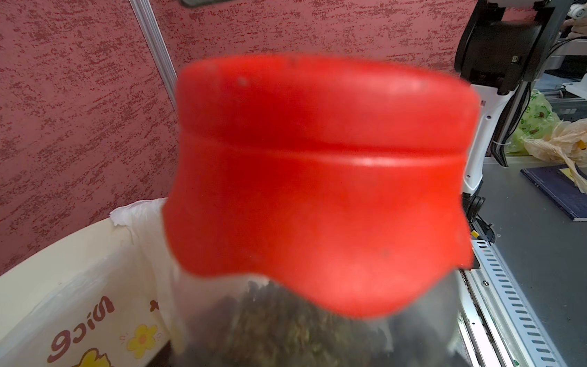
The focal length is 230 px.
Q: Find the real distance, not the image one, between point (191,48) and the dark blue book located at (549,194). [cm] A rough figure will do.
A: 105 cm.
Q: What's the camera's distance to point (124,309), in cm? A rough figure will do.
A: 29 cm.
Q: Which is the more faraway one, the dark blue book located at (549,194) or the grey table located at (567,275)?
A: The dark blue book.
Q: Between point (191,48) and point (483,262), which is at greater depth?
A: Point (191,48).
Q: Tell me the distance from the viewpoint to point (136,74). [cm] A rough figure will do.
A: 65 cm.
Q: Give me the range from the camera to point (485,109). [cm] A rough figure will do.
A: 30 cm.
